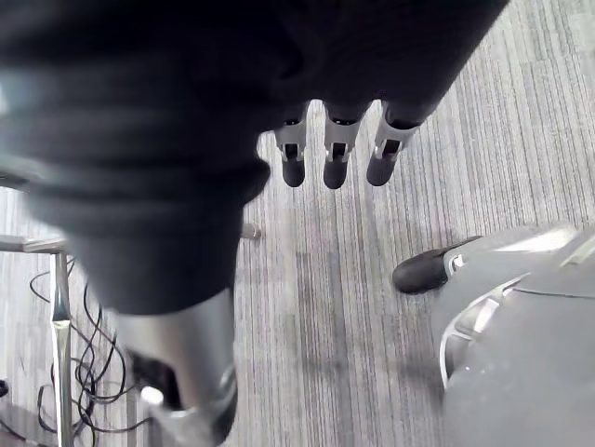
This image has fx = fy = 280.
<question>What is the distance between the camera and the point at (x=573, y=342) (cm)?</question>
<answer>16.2 centimeters</answer>
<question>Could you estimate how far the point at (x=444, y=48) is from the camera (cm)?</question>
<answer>6.0 centimeters</answer>
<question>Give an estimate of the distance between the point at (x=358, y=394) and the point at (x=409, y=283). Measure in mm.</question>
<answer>237 millimeters</answer>
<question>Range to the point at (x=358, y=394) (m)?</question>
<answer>0.545 meters</answer>
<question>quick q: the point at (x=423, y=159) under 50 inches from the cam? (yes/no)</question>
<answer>Yes</answer>
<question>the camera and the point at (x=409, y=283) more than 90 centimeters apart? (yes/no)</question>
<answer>No</answer>
